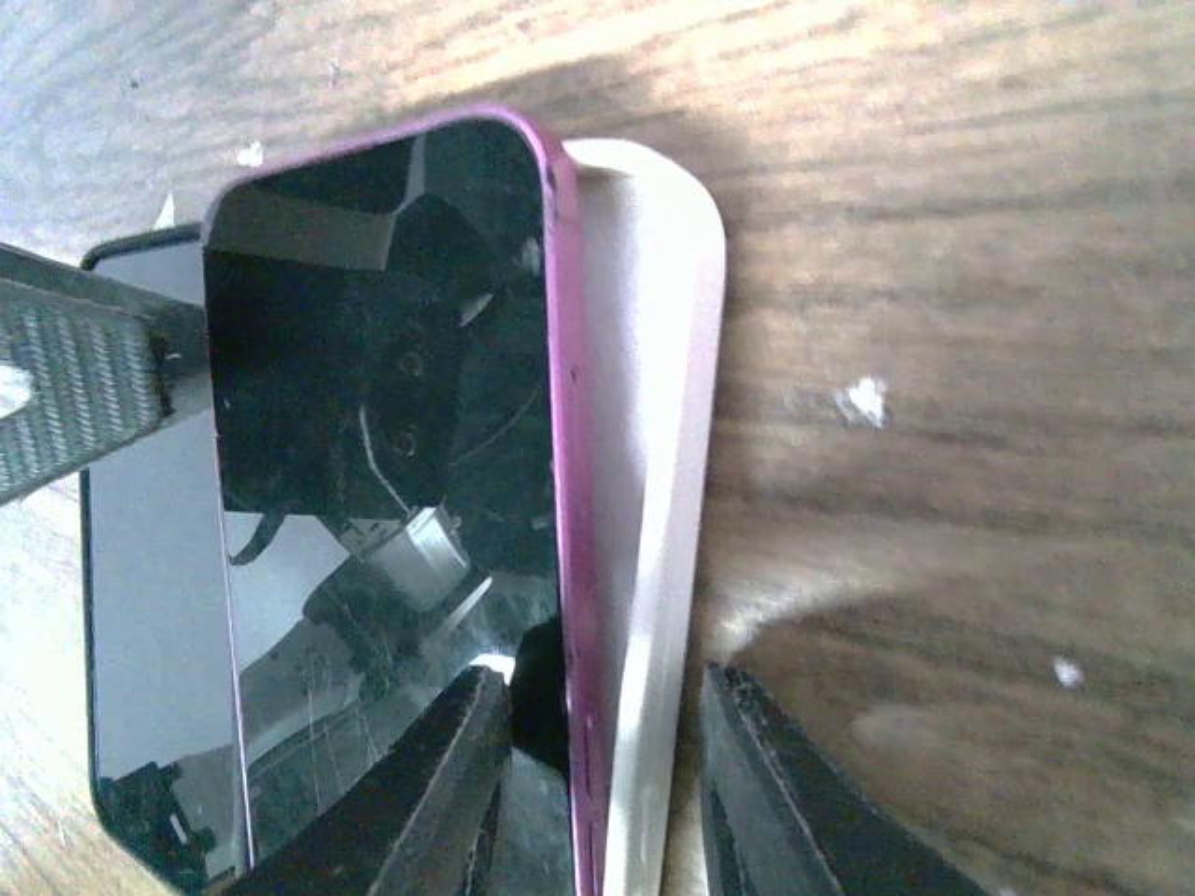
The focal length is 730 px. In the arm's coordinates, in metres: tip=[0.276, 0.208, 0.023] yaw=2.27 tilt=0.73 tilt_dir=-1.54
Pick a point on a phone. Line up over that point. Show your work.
Phone: pixel (374, 374)
Spot straight below the gripper: (605, 710)
Gap right in the image ≈ -0.032 m
Gap up in the image ≈ 0.045 m
Image right, in the arm's axes = (cos(yaw), sin(yaw)) = (cos(2.27), sin(2.27)) = (-0.644, 0.765)
Image up, in the arm's axes = (-sin(yaw), cos(yaw)) = (-0.765, -0.644)
Move = gap right * image right + gap up * image up = -0.032 * (-0.644, 0.765) + 0.045 * (-0.765, -0.644) = (-0.014, -0.053) m
Target = tip + move = (0.276, 0.208) + (-0.014, -0.053) = (0.262, 0.155) m
Distance to move = sqrt((-0.014)^2 + (-0.053)^2) = 0.055 m
Lined up before moving (within 0.02 m)? 0.055 >= 0.02, so no
